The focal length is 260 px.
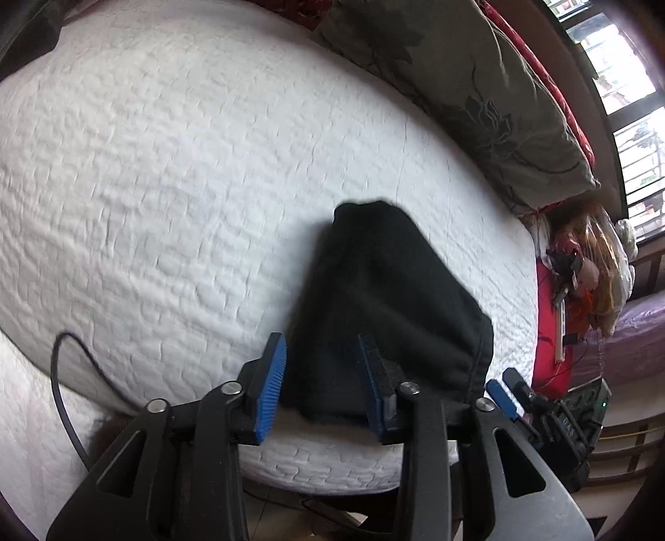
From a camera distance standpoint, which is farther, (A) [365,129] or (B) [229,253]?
(A) [365,129]

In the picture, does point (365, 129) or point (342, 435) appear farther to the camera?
point (365, 129)

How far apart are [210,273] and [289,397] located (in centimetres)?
9.4

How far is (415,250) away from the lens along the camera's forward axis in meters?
0.178

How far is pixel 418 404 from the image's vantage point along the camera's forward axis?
2.64 inches

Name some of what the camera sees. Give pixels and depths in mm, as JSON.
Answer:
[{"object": "white quilt", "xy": [166, 187], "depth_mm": 147}, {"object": "folded black pants", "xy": [386, 308], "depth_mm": 170}]

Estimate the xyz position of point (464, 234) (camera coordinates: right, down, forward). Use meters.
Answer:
(0.201, -0.055, 0.321)

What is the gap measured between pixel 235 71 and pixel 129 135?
13.8 centimetres

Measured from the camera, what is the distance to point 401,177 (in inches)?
10.70

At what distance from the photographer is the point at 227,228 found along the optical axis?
0.166 meters

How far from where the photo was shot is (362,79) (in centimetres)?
31.0

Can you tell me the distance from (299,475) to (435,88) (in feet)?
1.939

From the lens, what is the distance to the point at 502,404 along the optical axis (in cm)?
20.9

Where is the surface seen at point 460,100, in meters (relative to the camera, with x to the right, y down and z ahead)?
(0.251, -0.312, 0.336)

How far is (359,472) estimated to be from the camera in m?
0.207

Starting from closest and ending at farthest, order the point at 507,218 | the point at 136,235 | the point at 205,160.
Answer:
the point at 136,235
the point at 205,160
the point at 507,218

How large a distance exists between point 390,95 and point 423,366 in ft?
1.292

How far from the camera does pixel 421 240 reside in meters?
0.184
